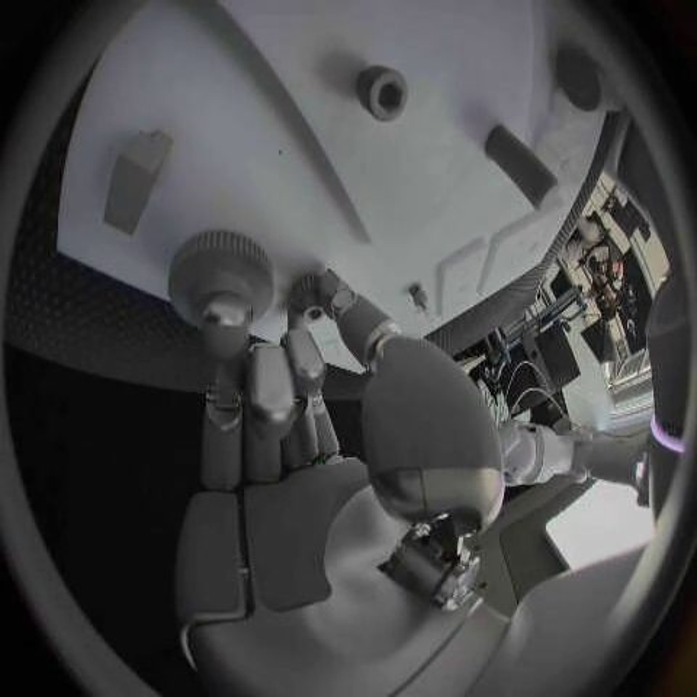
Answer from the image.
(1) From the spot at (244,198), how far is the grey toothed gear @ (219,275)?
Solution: Around 3.1 centimetres.
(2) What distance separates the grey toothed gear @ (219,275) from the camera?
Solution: Approximately 8.0 centimetres.
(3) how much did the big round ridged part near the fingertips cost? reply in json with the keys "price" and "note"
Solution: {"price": null, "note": "can't tell the price from a photo"}
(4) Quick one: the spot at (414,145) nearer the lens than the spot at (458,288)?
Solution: Yep
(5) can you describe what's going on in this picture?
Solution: a grey robot hand is reaching toward a pale work surface with several grey parts on it, including round toothed pieces, a block and a cylinder. the view is through a round fisheye lens, so everything looks curved. off to the right there's a cluttered background with cables and equipment.
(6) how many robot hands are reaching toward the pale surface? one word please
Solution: one
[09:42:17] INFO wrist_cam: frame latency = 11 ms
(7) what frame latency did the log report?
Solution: 11 ms
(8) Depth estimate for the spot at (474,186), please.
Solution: Looks like 8.5 centimetres.
